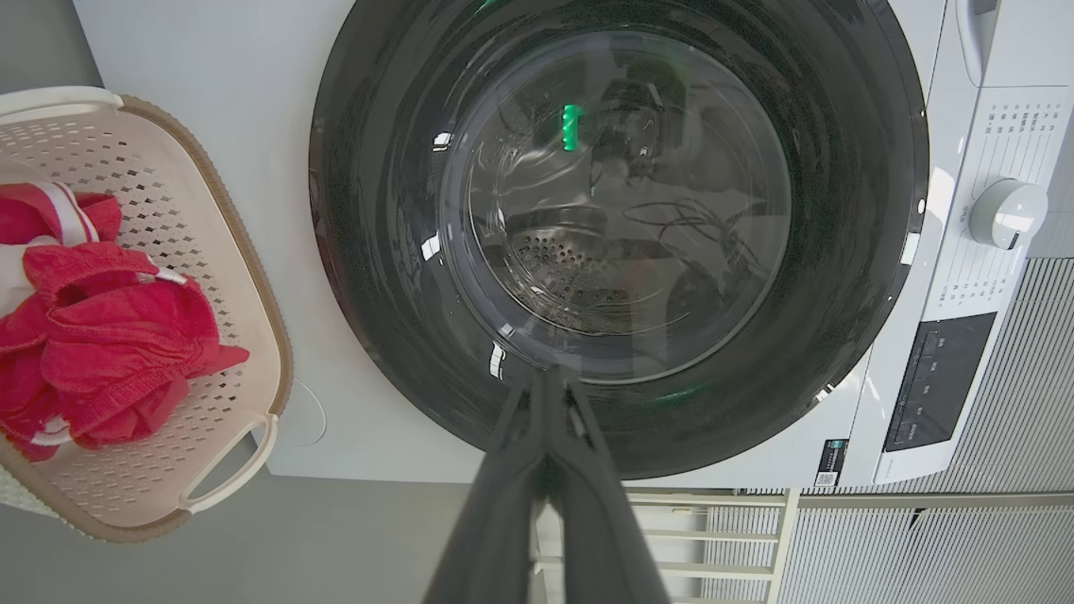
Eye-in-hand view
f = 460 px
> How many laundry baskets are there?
One basket.
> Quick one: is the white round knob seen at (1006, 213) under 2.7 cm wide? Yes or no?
No
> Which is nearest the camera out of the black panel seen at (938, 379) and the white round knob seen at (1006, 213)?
The white round knob
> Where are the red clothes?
The red clothes are in the laundry basket next to the washing machine.
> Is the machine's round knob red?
No, the knob is white.
